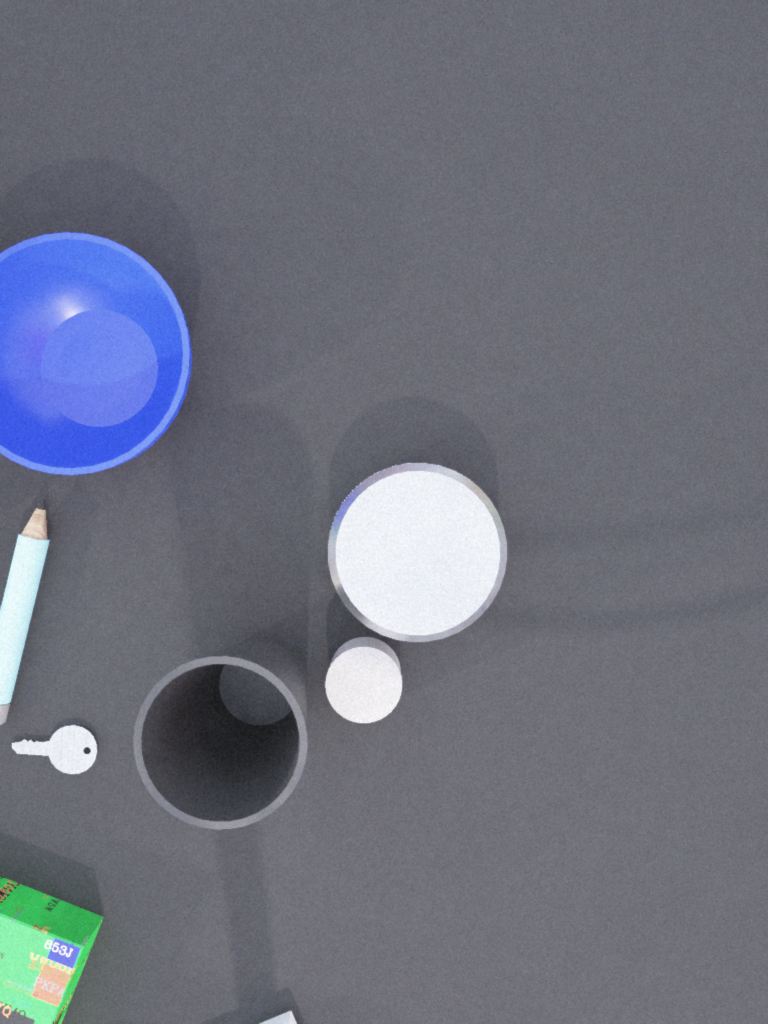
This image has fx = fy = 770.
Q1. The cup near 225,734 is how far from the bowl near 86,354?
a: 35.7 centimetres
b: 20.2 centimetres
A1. b

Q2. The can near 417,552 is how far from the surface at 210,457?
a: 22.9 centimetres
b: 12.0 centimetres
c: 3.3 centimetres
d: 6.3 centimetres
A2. b

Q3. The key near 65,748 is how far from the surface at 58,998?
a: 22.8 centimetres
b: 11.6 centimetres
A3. b

